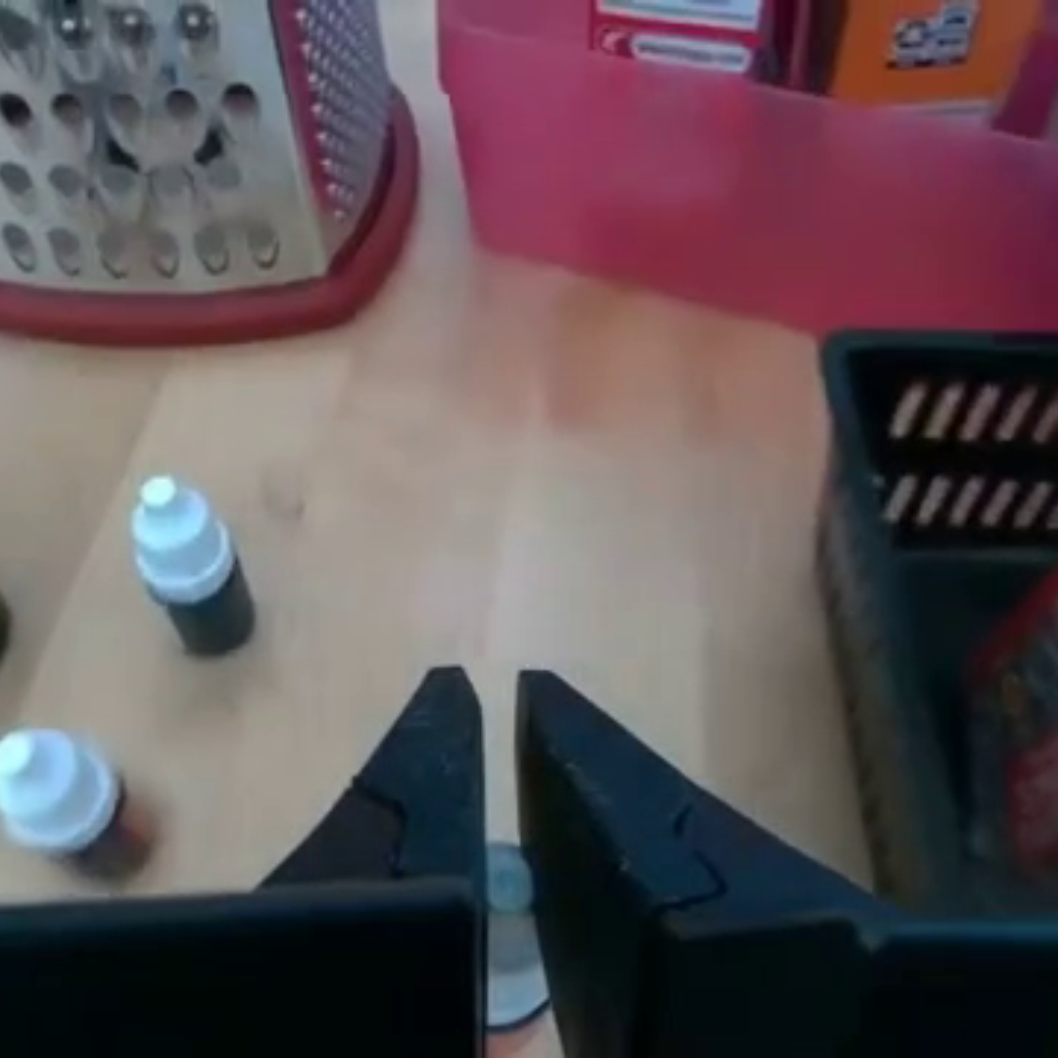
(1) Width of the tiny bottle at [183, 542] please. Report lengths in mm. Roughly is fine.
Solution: about 18 millimeters
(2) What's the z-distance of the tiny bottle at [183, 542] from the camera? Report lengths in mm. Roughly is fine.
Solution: about 173 millimeters
